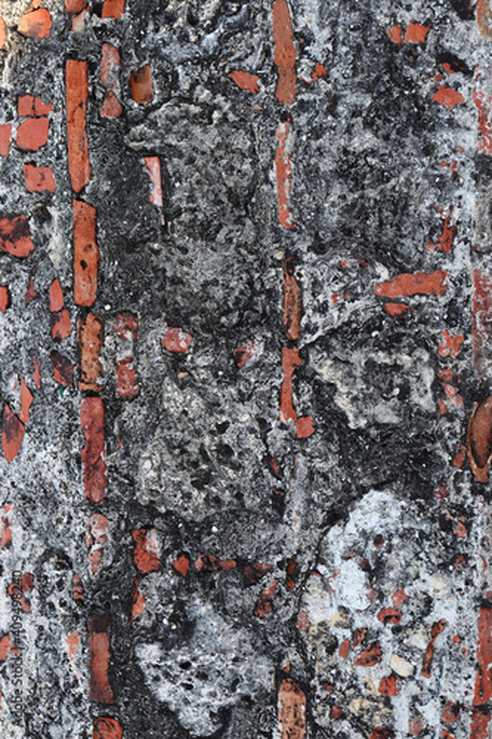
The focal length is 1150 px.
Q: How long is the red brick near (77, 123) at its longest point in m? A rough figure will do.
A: I make the red brick near (77, 123) about 0.2 meters.
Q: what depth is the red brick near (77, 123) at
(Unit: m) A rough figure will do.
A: Close to 2.0 meters.
